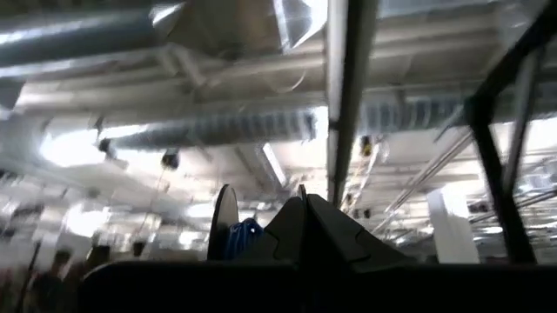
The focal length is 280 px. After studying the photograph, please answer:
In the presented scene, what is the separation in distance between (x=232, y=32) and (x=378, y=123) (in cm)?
169.8

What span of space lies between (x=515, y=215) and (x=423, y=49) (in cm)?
195.0

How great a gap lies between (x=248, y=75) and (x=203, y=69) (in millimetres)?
395

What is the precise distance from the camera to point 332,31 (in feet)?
3.945

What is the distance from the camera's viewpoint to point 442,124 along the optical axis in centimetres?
266.2

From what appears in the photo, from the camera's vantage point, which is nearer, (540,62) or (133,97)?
(540,62)

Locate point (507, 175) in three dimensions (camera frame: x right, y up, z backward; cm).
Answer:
(49.0, -3.5, -60.0)

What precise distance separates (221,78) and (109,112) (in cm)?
140.7

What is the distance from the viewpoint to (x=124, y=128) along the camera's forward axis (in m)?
2.857

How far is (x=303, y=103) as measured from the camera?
8.599ft

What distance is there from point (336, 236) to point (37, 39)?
2.181m

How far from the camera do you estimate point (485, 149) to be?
64.9 centimetres

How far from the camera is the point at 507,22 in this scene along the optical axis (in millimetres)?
1658

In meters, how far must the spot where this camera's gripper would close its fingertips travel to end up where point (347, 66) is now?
1.363

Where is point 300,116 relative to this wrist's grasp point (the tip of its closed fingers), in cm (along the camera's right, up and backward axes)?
(18.0, 40.8, -251.7)

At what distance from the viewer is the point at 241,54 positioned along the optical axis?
163.3cm

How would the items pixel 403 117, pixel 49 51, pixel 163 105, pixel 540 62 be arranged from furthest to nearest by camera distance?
1. pixel 163 105
2. pixel 403 117
3. pixel 49 51
4. pixel 540 62

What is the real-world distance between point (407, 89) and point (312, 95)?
87.7 centimetres

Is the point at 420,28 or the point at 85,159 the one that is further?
the point at 85,159

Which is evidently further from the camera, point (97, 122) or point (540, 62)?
point (97, 122)

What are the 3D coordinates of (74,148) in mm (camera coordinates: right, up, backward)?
(-2274, 116, -3084)

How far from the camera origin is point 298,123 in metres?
2.667

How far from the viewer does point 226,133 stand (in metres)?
2.792

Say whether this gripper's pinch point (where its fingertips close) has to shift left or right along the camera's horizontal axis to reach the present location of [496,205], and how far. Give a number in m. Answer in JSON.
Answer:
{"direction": "right", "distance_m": 0.462}

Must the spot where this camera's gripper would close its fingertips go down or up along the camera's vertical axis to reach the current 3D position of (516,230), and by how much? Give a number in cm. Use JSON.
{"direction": "down", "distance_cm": 13.0}

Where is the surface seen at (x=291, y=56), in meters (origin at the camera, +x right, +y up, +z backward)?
(0.094, 0.815, -2.252)

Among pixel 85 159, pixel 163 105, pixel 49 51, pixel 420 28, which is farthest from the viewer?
pixel 85 159
